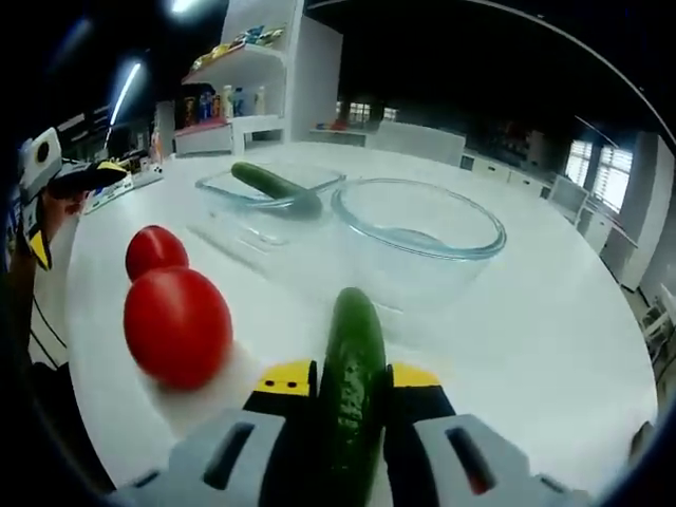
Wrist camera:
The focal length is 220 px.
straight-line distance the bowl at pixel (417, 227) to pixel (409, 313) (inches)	5.7
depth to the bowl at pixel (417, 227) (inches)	11.1
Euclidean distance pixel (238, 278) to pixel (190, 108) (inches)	56.1
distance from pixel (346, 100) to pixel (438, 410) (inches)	160.7
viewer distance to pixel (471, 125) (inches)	103.5
